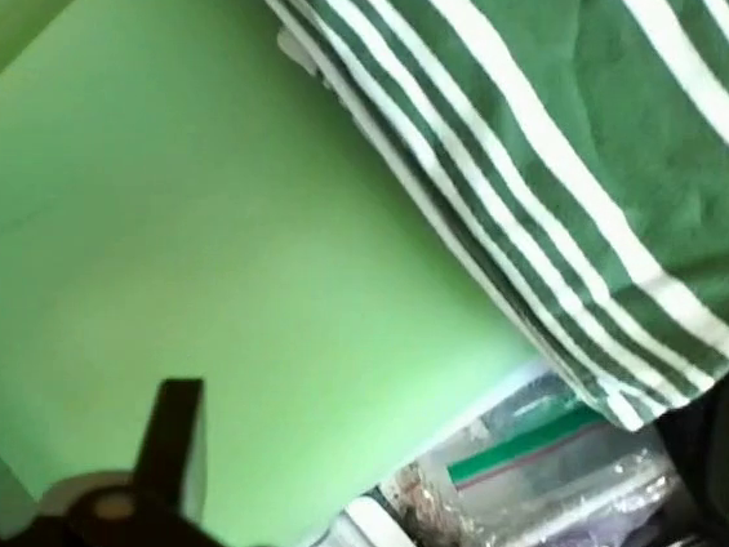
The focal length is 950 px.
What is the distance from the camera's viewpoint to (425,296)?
1.502ft

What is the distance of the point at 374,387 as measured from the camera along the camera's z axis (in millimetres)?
464

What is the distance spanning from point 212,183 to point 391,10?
0.442ft

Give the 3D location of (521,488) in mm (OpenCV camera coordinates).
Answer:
(78, 108, 480)

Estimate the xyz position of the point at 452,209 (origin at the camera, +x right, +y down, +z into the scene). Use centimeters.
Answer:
(3.5, -2.6, 39.4)

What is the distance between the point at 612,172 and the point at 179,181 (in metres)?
0.200

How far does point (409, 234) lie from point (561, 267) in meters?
0.096

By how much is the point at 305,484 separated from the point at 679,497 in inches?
7.12

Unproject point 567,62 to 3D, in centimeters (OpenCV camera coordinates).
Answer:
(7.7, -8.1, 38.0)

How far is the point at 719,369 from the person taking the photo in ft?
1.237

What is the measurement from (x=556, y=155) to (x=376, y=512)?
0.211m

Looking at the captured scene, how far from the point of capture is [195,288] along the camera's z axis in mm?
463

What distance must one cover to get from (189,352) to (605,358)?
20.1cm

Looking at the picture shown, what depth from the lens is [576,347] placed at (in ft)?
1.263

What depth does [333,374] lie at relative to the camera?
1.523 feet

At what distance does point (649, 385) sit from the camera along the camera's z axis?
38.0 cm

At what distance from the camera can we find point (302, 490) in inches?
18.55

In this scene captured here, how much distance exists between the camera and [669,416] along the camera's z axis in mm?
441
